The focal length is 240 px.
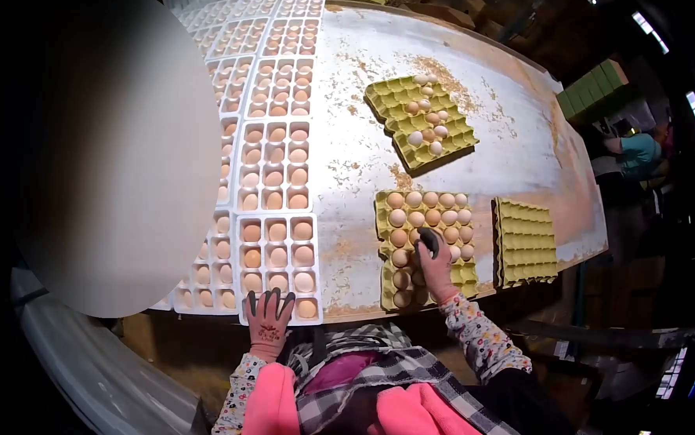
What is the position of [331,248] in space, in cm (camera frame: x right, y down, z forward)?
(-3.8, 7.5, 58.2)

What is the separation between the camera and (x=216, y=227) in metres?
0.515

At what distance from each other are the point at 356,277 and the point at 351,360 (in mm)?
326

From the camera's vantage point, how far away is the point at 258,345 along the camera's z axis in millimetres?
413

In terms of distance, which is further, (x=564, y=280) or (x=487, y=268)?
(x=564, y=280)

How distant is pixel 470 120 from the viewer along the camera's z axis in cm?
73.7

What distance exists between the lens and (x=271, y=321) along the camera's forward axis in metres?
0.427

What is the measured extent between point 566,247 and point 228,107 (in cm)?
143.8

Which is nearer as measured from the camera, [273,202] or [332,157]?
[273,202]

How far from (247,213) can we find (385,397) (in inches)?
17.70

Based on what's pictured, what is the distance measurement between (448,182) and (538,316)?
5.731ft

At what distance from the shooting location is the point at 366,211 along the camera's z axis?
24.15 inches

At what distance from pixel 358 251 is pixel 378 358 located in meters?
0.327

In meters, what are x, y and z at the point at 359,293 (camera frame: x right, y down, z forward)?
(0.028, 0.187, 0.573)

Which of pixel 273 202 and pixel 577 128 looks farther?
pixel 577 128

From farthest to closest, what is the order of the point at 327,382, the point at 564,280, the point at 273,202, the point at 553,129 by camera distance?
the point at 564,280
the point at 553,129
the point at 273,202
the point at 327,382

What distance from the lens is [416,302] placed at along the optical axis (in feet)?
1.858

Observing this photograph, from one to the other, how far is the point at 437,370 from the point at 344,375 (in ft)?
0.371

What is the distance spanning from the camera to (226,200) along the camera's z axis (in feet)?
1.633

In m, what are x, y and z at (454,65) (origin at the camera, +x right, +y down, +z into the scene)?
(0.434, -0.637, 0.787)

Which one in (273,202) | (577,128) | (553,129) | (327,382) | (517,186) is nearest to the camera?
(327,382)

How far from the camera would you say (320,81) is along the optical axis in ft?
2.200

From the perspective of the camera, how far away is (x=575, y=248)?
2.576ft
